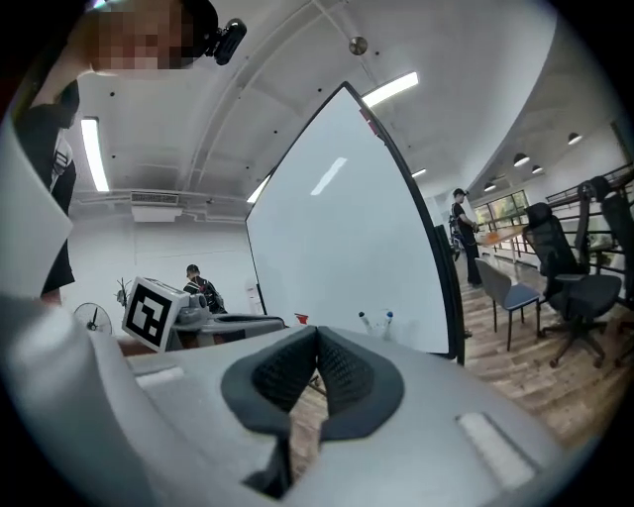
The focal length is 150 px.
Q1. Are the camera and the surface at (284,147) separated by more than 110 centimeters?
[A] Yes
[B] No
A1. A

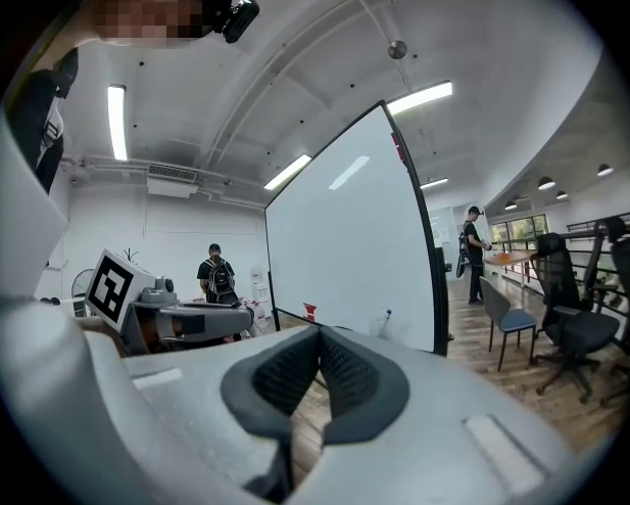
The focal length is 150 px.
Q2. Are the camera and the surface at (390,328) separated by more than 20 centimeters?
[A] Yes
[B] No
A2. A

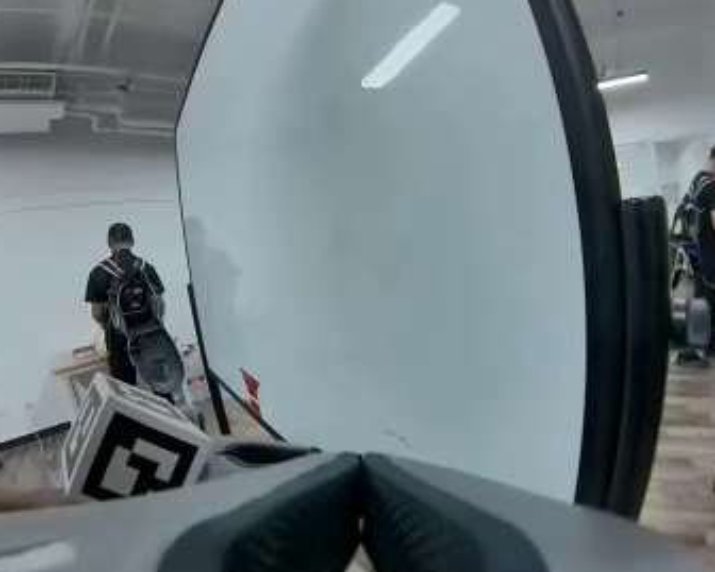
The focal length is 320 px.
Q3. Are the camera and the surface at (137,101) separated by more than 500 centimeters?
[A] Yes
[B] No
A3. B

